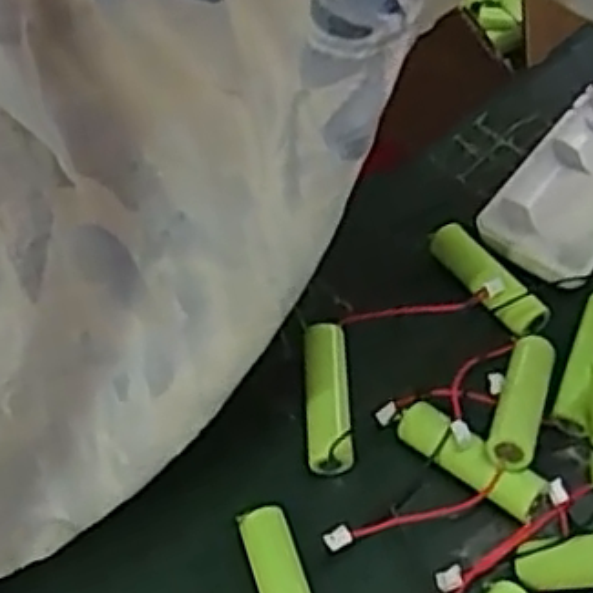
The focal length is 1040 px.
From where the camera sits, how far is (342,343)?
35.6 centimetres

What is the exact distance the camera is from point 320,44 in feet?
0.657

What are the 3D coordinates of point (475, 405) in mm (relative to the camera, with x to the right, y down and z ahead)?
(57, 35, 332)

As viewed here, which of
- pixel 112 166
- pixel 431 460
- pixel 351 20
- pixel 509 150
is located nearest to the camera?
pixel 351 20

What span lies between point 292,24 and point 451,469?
162mm

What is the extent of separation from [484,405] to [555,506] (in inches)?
1.48

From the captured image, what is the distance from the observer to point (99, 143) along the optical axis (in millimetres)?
246

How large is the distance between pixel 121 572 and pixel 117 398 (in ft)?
0.281

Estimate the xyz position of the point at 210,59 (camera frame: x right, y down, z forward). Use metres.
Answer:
(-0.019, -0.052, 0.230)

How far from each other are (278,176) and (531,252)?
158mm

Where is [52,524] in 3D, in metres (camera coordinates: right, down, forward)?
(-0.068, 0.063, 0.301)

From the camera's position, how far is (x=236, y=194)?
0.246m

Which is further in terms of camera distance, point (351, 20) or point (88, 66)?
point (88, 66)

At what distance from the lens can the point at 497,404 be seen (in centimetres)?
32.8

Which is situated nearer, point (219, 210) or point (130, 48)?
point (130, 48)

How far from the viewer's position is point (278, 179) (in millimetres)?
232

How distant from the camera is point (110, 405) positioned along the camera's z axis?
0.939ft

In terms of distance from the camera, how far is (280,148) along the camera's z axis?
0.230 m

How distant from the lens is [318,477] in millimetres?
339

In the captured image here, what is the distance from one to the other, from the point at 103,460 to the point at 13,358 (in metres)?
0.053

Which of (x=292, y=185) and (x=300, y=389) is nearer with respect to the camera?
(x=292, y=185)

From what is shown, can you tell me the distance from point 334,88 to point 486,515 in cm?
16.9

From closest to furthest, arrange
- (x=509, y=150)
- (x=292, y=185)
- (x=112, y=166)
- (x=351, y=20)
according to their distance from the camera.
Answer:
(x=351, y=20) < (x=292, y=185) < (x=112, y=166) < (x=509, y=150)
